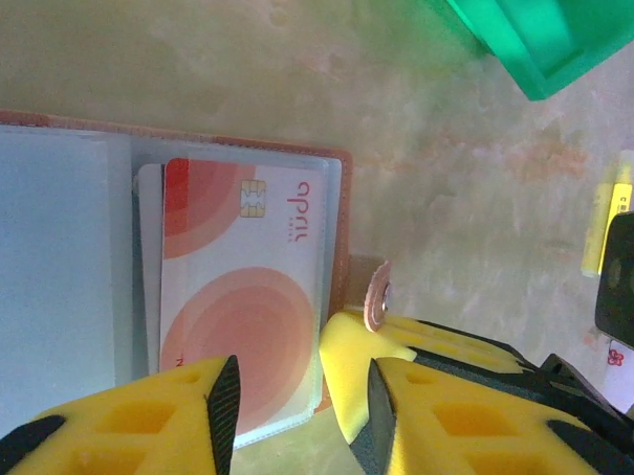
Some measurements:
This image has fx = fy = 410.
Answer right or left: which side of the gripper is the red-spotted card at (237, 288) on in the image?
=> Left.
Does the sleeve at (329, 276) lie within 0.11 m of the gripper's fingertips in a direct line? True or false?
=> True.
